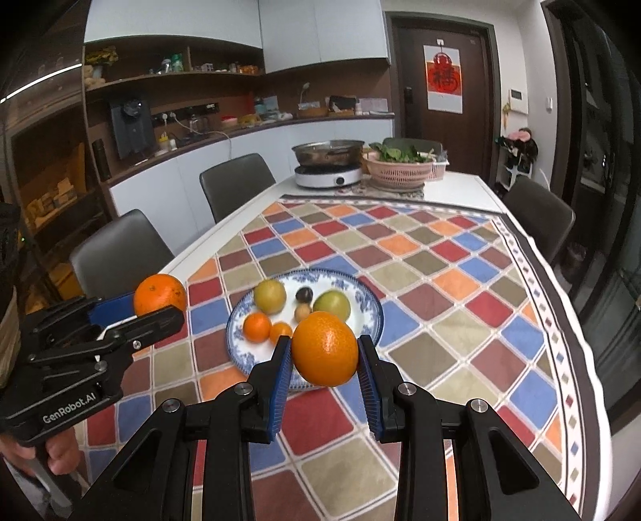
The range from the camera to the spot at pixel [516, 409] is 7.4 inches.
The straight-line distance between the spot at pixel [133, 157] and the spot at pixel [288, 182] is 39.0 inches.
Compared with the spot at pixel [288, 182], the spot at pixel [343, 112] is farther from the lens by 30.2 inches.
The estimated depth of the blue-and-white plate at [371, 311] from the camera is 13.1 inches.
